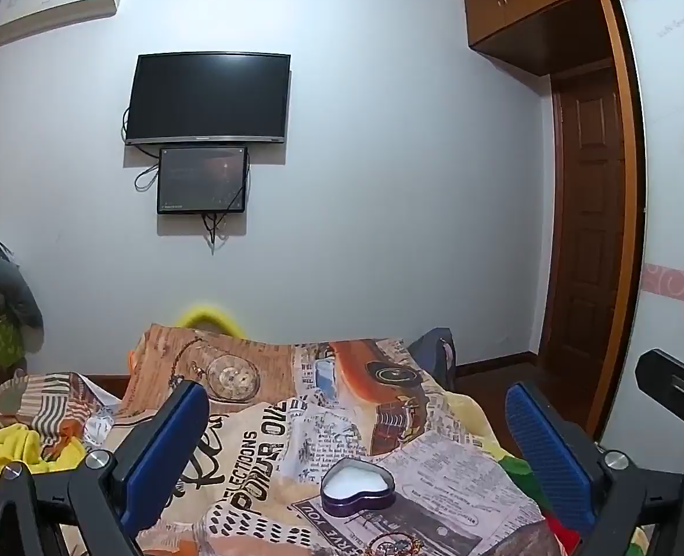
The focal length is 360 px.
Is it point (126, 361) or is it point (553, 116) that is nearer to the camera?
point (126, 361)

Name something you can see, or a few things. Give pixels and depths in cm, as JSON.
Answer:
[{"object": "printed newspaper-pattern cloth", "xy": [270, 449], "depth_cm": 52.2}, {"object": "purple heart-shaped tin", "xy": [358, 494], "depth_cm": 40.3}]

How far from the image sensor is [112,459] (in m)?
0.07

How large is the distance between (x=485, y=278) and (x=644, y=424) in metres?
1.30

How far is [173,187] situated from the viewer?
4.487 feet

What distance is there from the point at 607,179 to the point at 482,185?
2.569 feet

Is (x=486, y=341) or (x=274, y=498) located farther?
(x=486, y=341)

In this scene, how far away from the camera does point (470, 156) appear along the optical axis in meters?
1.85

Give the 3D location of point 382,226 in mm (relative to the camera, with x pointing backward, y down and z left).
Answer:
(-1764, -258, -203)

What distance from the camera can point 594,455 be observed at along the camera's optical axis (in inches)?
2.53

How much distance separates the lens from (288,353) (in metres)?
1.08

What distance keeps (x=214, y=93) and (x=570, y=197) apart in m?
2.08

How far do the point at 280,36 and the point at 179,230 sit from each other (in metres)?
1.05

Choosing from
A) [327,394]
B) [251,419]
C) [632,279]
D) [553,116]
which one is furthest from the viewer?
[553,116]

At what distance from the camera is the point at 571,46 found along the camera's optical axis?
54.15 inches

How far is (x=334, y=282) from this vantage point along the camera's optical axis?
1.73 m

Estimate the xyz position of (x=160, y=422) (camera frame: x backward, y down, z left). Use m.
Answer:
(-0.086, 0.040, 0.052)

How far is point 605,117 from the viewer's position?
4.972 ft
